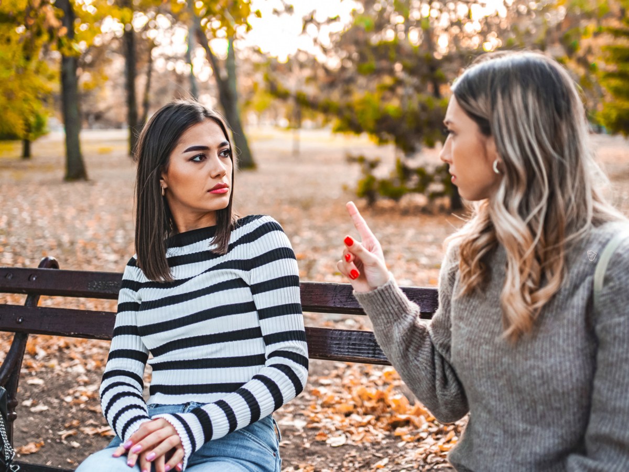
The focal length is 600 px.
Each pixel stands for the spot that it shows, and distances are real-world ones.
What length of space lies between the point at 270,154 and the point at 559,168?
34.8m

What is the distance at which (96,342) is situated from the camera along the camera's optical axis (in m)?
5.26

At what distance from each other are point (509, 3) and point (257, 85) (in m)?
4.55

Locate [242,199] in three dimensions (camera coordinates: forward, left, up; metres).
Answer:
(14.01, 1.66, 0.84)

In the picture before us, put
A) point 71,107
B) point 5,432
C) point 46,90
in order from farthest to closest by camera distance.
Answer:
point 46,90, point 71,107, point 5,432

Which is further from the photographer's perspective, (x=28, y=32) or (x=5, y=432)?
(x=28, y=32)

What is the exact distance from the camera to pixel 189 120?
2.36 meters

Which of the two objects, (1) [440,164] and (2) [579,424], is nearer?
(2) [579,424]

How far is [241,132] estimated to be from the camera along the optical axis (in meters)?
21.6

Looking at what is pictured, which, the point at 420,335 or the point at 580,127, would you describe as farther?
the point at 420,335

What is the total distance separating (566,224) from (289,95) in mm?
10299

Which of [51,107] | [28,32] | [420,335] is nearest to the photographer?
[420,335]

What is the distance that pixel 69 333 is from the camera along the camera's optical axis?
114 inches

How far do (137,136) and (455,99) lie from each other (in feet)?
4.89

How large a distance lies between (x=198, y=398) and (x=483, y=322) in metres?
1.05

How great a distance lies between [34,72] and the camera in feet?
58.9

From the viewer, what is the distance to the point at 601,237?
1.56 m

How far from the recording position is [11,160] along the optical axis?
24734 mm

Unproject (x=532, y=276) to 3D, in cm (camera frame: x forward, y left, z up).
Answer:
(160, -58, -11)

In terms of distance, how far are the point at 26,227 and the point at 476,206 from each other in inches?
358

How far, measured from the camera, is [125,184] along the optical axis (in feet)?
54.2

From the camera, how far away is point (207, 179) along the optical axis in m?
2.34

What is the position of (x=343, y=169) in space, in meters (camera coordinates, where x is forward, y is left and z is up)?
(26.19, -1.24, 2.90)
